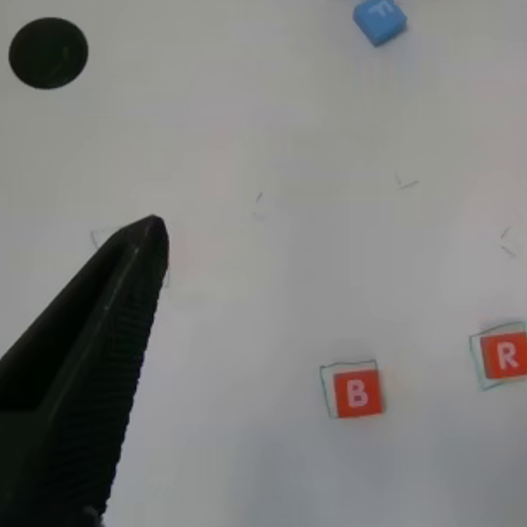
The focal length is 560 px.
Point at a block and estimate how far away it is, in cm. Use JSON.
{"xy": [379, 16], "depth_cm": 42.0}
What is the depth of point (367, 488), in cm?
38.1
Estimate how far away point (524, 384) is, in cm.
39.9
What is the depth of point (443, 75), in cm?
43.4
